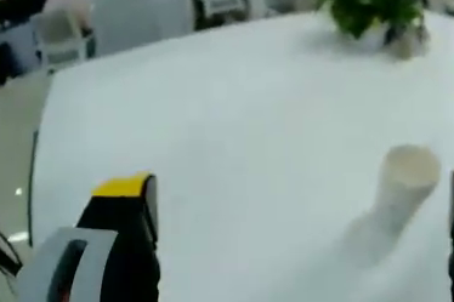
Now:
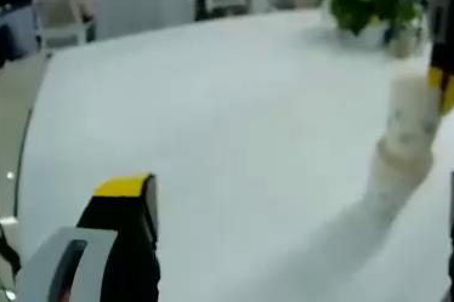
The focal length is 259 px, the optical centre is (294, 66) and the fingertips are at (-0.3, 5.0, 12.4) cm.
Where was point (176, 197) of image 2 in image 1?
[180, 206]
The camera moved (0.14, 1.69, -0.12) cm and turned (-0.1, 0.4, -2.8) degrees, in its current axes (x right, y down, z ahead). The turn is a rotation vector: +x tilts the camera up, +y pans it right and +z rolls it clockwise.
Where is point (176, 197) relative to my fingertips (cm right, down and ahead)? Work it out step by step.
Same point in image 1: (180, 206)
Lens distortion: too large to triangulate
Depth by eye ≈ 29.3 cm
Right of the camera ≈ -16.0 cm
Down from the camera ≈ 17.7 cm
Offset = (right, down, depth) − fingertips = (-16.0, 17.7, 29.3) − (-0.3, 5.0, 12.4) = (-15.7, 12.7, 16.9) cm
Would closing now pinch that exact spot? no
